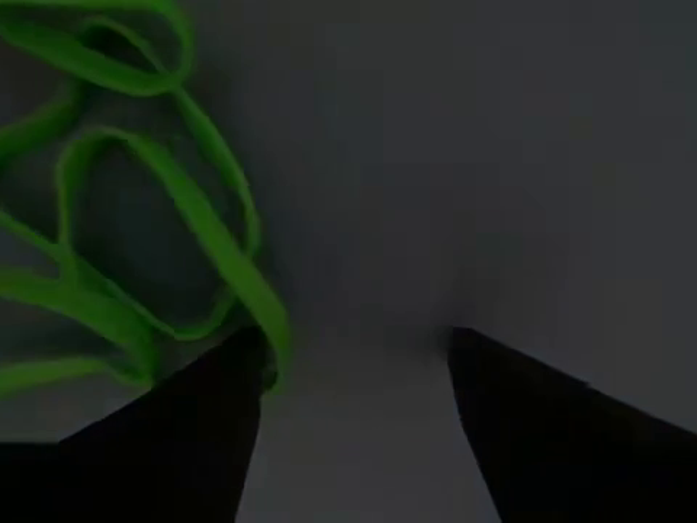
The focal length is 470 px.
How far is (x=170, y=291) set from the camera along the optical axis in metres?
0.107

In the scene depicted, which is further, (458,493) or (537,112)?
(458,493)

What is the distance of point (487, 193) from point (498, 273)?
0.065 feet

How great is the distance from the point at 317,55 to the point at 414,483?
11.3 centimetres

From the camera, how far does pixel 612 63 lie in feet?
0.330

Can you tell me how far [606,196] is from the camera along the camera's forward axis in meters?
0.110

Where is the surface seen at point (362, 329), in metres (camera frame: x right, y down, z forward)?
(0.003, 0.017, 0.116)

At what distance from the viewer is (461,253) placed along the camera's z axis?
112 millimetres

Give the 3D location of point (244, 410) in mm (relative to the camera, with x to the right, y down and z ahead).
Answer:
(-19, 27, 84)

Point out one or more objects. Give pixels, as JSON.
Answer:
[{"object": "green rubber bands", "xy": [82, 218]}]

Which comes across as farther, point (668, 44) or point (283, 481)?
point (283, 481)

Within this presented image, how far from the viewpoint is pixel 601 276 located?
11.7 cm

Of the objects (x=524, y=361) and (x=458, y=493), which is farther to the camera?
(x=458, y=493)

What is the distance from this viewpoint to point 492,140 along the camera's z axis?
0.342ft

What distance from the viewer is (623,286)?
11.8cm

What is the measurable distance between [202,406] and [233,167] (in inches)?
2.03

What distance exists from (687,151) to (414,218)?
2.42 inches

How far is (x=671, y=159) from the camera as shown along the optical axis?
0.108m
